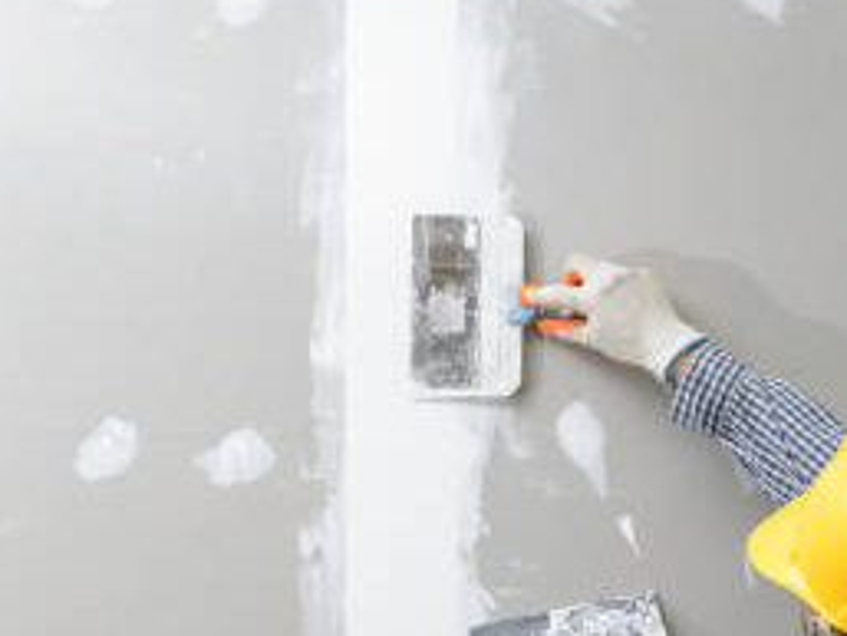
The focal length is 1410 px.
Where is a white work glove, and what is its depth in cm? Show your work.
Location: (617, 314)
Endpoints: (528, 288), (690, 347)
Size in the image = √((690 − 528)² + (347 − 288)²) = 172 px
Real size ≈ 17.5 cm
Distance from the camera = focal length × real size ÷ size in the image = 1410 × 17.5 ÷ 172 = 143.5 cm
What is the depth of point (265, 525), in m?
1.48
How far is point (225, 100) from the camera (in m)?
1.47
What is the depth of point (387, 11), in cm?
146.7
